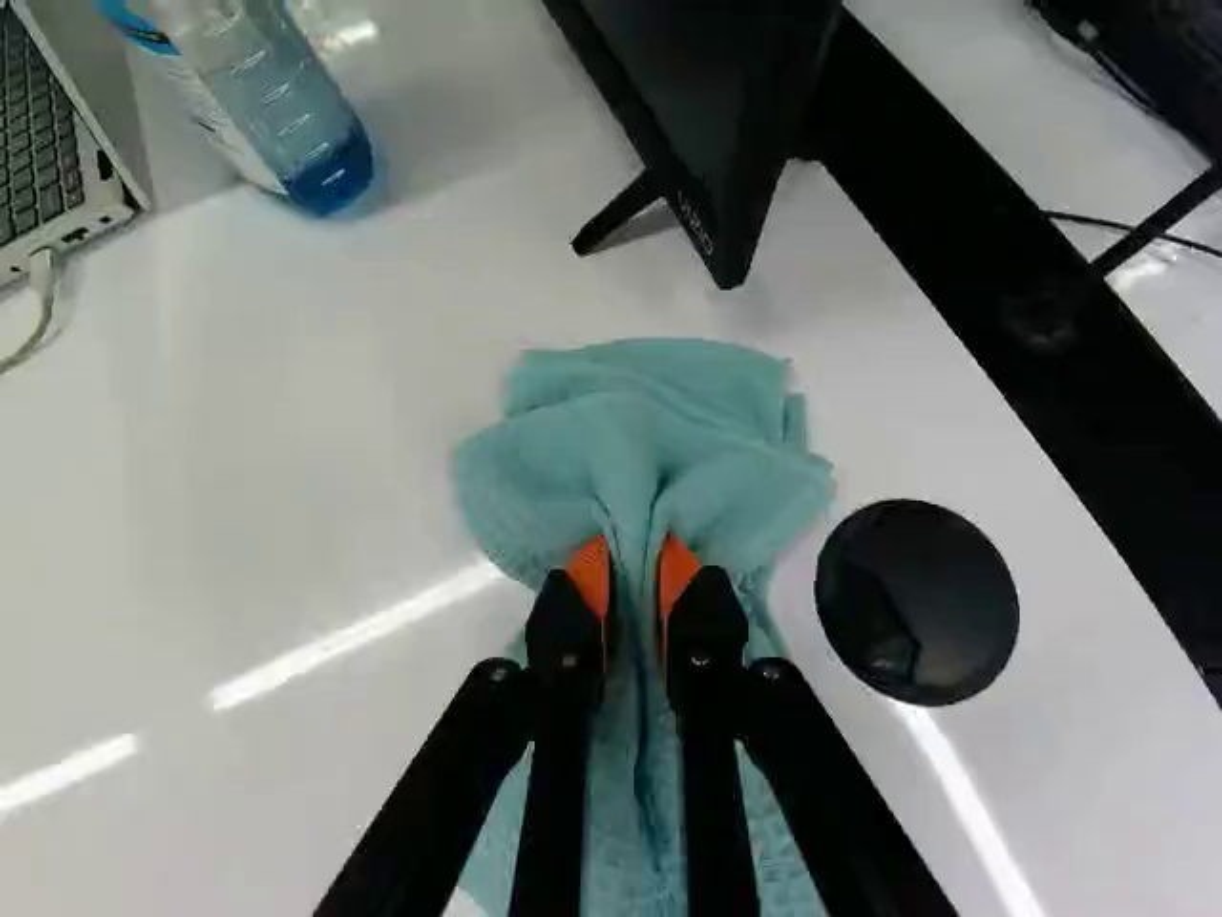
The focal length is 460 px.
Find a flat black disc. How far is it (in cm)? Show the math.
Position in the image: (915, 602)
Endpoints: (850, 669), (985, 534)
Span in pixels = sqrt((985 - 850)**2 + (669 - 534)**2) = 191 px
True span ~ 8.9 cm
Depth = focal length * true span / span in pixels = 460 * 8.9 / 191 = 21.4 cm
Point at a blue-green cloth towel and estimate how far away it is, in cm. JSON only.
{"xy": [638, 411], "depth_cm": 18.7}
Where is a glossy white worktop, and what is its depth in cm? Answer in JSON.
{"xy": [285, 461], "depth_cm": 22.8}
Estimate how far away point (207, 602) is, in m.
0.210
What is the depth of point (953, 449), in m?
0.220
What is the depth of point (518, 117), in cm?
28.0
